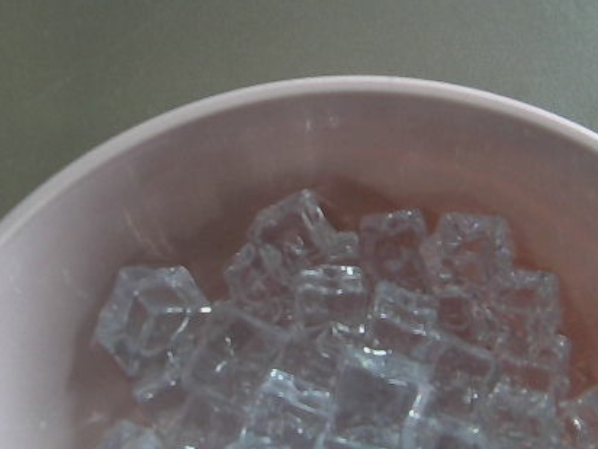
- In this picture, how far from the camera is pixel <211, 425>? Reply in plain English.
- Pixel <211, 425> is at a depth of 18.9 cm.
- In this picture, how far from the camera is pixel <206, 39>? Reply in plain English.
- Pixel <206, 39> is at a depth of 23.6 cm.
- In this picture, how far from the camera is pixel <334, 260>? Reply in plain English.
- Pixel <334, 260> is at a depth of 19.6 cm.
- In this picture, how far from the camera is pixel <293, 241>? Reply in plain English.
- Pixel <293, 241> is at a depth of 19.4 cm.
